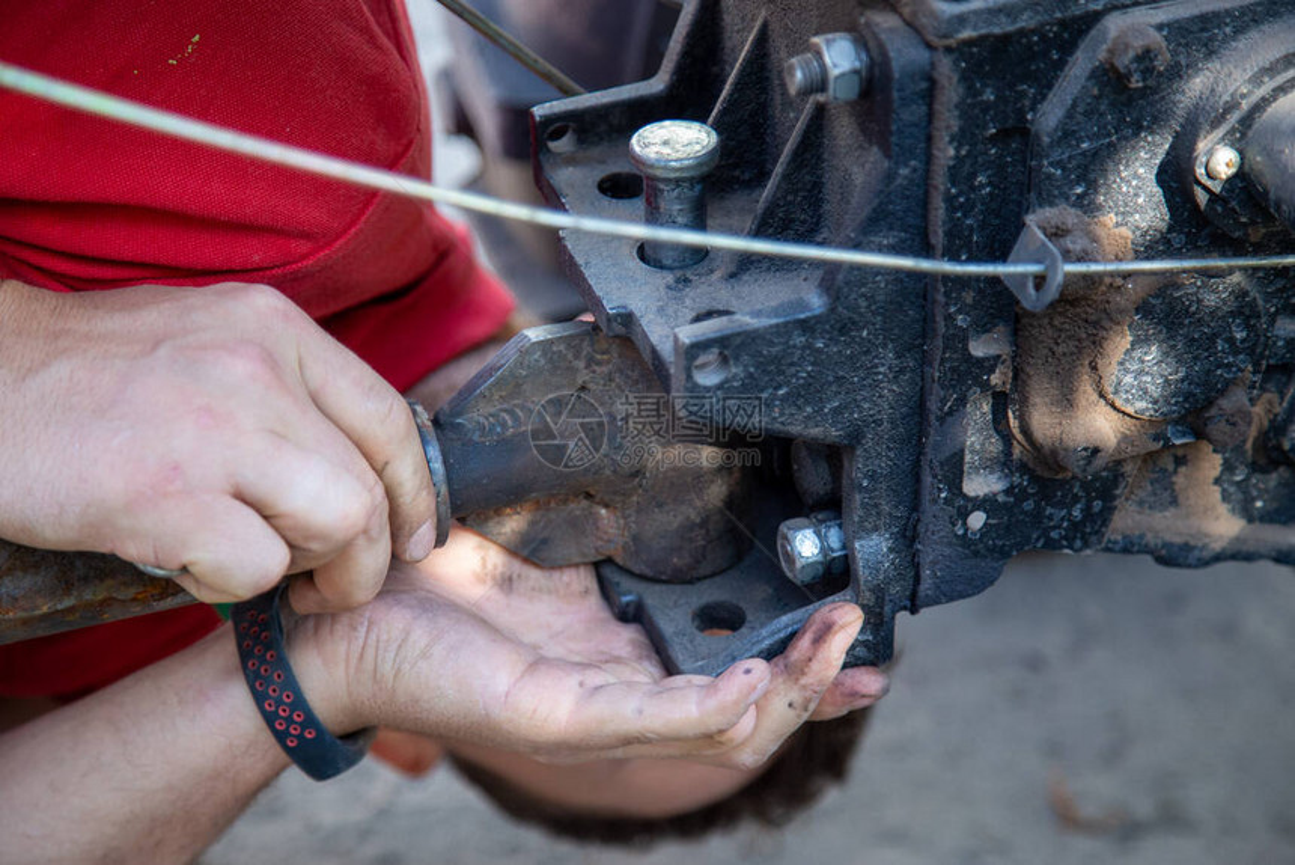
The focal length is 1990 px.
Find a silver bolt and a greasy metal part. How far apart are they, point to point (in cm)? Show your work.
Silver bolt: pixel (675, 184), depth ≈ 61.5 cm
Greasy metal part: pixel (589, 460), depth ≈ 65.0 cm
Difference across the image ≈ 9.0 cm
Depth difference = 65.0 - 61.5 = 3.5 cm
Distance = √(difference across the image² + depth difference²) = √(9.0² + 3.5²) = 9.7 cm
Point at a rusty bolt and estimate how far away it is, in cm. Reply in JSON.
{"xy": [830, 70], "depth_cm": 56.1}
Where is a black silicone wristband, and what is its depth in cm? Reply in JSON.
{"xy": [288, 693], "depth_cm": 67.4}
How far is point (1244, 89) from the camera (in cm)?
56.2
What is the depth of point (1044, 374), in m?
0.599
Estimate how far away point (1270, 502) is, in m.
0.667
